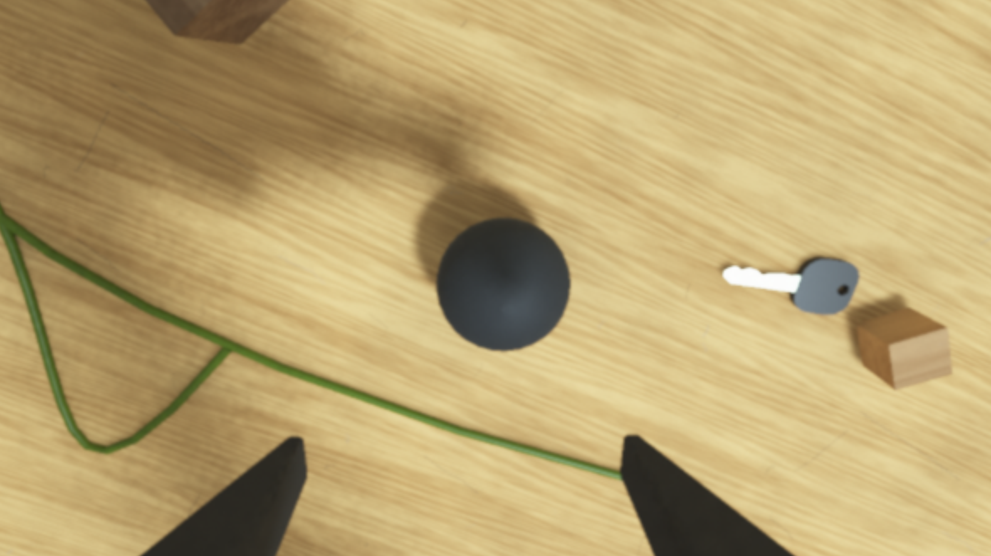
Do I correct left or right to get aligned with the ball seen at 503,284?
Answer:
right
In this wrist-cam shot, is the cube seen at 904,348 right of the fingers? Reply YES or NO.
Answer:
YES.
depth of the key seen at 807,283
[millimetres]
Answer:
200
